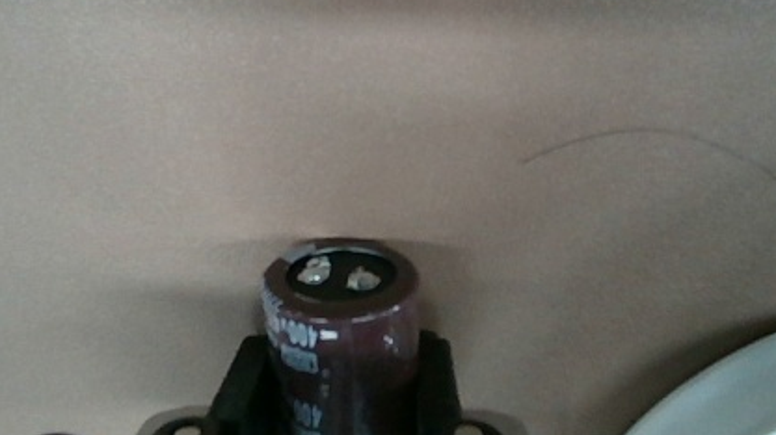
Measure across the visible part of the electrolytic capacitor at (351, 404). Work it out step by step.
Real span ~ 2.5 cm
Opposite edges: (283, 404), (414, 404)
Span in the image = 414 - 283 = 131 px
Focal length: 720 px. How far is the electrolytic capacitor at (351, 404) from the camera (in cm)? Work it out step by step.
Distance from the camera = focal length * real span / span in the image = 720 * 2.5 / 131 = 13.7 cm
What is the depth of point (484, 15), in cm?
13.5
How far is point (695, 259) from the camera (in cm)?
14.9
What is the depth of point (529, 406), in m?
0.16
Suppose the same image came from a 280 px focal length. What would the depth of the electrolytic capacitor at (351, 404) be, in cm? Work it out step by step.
Distance from the camera = focal length * real span / span in the image = 280 * 2.5 / 131 = 5.3 cm
